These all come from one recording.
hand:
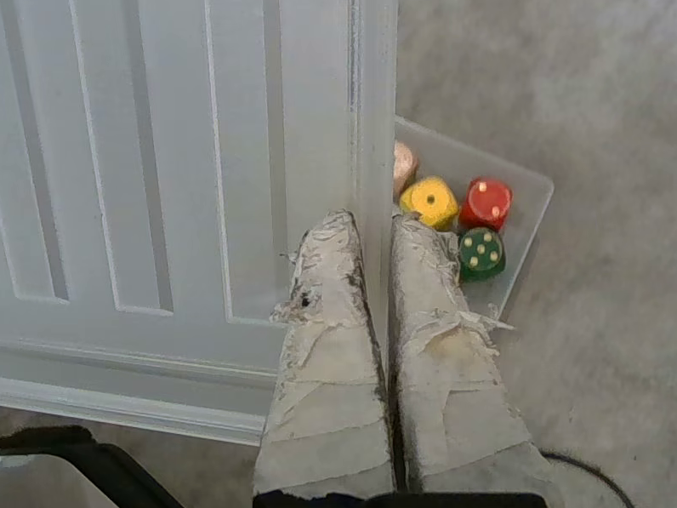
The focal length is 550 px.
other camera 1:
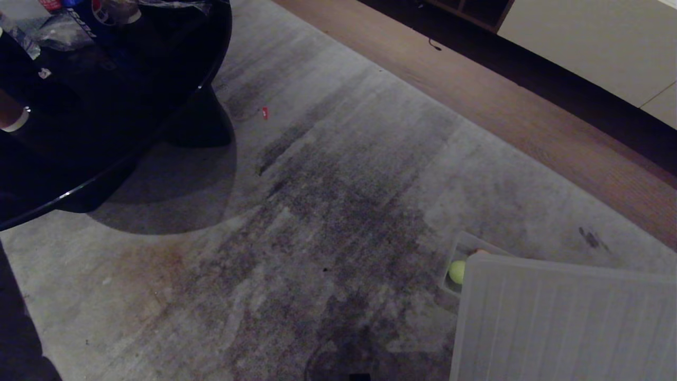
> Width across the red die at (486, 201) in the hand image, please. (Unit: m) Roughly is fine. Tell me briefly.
My estimate is 0.05 m.
